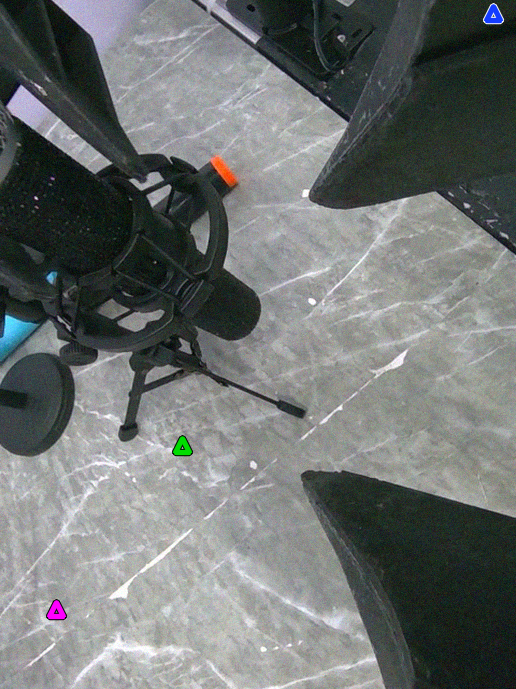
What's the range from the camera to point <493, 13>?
approximately 54 millimeters
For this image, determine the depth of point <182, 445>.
approximately 415 millimeters
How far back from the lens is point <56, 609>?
approximately 432 millimeters
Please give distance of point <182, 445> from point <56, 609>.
approximately 193 millimeters
